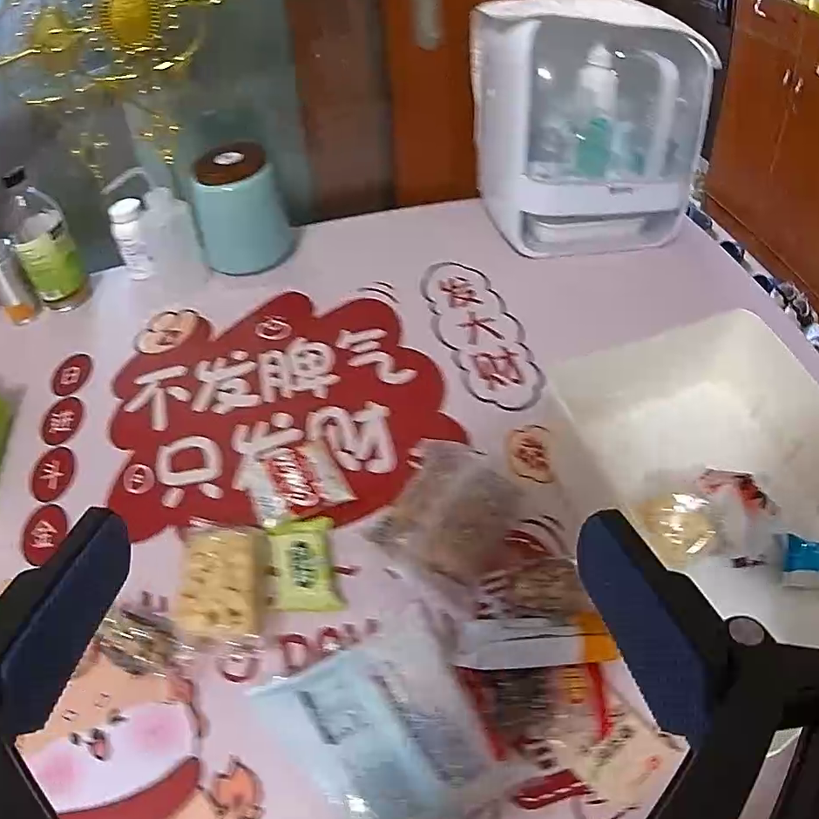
Input: If a tape measure were stretched from the teal canister to the white dispenser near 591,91, which way would it unroll in the image, left or right?
A: right
B: left
Output: A
Input: Which of the white dispenser or the teal canister survives longer if the picture is cropped upward from its bottom?
A: the white dispenser
B: the teal canister
Output: A
Input: Spin the picture half a turn in its own plane. Which side of the white dispenser is the teal canister on then, right or left?
A: left
B: right
Output: B
Input: After the wrist spins the camera 180 degrees about its viewing axis, where does the white bin near 716,390 appear, left or right?
A: right
B: left
Output: B
